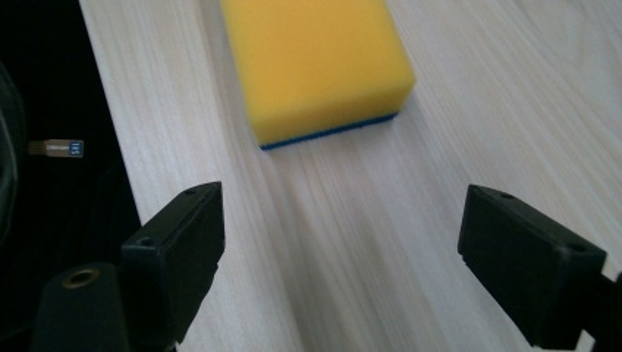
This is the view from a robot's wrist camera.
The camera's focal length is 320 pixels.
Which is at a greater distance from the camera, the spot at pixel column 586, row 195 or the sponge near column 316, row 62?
the spot at pixel column 586, row 195
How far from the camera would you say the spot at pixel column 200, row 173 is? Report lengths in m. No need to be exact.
approximately 0.15 m
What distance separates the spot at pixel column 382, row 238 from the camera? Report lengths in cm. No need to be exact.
approximately 15 cm
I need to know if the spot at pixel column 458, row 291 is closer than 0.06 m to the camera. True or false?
false
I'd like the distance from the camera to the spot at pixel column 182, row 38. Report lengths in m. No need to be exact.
approximately 0.17 m
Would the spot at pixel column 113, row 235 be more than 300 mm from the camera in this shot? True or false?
false
